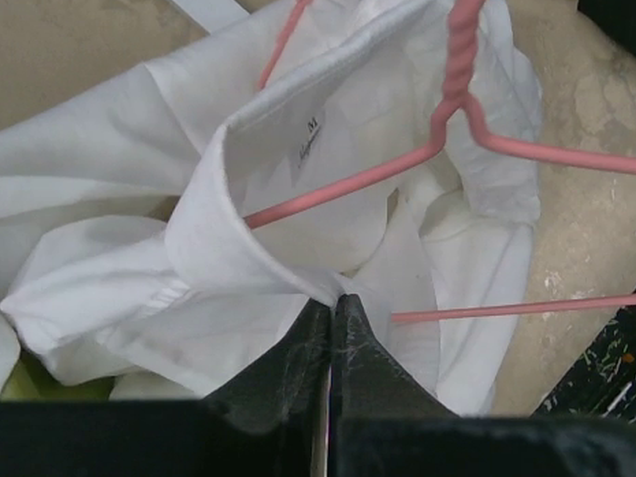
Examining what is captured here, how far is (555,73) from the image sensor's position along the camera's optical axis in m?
0.376

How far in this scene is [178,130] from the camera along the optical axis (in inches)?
11.74

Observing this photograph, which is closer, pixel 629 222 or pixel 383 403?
pixel 383 403

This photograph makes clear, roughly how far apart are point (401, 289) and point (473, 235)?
71mm

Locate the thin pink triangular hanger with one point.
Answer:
[467,36]

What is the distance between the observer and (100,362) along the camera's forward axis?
9.67 inches

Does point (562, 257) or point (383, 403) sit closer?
point (383, 403)

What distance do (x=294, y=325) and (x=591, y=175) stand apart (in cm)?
33.8

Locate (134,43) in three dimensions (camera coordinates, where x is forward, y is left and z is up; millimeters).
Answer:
(391, 133, 142)

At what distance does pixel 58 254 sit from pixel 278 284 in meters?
0.136

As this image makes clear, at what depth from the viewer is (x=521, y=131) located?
27.8cm

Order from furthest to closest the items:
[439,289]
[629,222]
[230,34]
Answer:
[629,222]
[439,289]
[230,34]

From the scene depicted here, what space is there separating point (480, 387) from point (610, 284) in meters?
0.140

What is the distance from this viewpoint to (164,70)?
29.8 centimetres

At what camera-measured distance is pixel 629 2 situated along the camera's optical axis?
0.361 m

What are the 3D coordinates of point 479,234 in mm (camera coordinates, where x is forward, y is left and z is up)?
(337, -105, 3)

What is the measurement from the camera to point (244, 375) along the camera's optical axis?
9.1 cm

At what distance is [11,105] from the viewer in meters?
0.396
